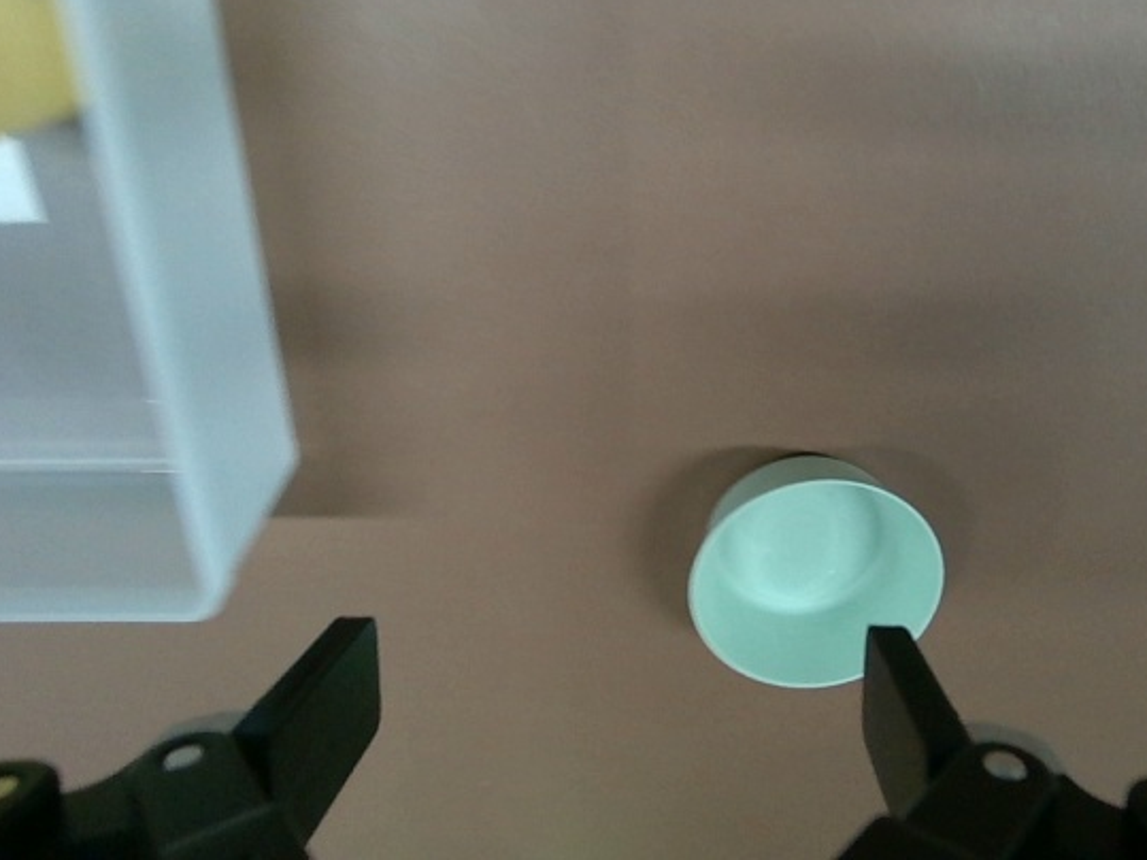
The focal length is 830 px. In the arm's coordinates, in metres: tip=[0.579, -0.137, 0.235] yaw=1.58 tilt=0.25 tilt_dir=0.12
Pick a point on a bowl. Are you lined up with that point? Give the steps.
Bowl: pixel (816, 575)
Going straight down, the gripper lands at: (636, 324)
Error right in the image ≈ 0.091 m
Error up in the image ≈ -0.143 m
Image right, in the arm's axes = (cos(yaw), sin(yaw)) = (cos(1.58), sin(1.58)) = (-0.009, 1.000)
Image up, in the arm's axes = (-sin(yaw), cos(yaw)) = (-1.000, -0.009)
Move = error right · image right + error up · image up = 0.091 · (-0.009, 1.000) + (-0.143) · (-1.000, -0.009) = (0.142, 0.092) m
Target = tip + move = (0.579, -0.137) + (0.142, 0.092) = (0.721, -0.045) m
Distance to move = √(0.142² + 0.092²) = 0.169 m
Lined up (within 0.02 m)? 0.169 ≥ 0.02, so no
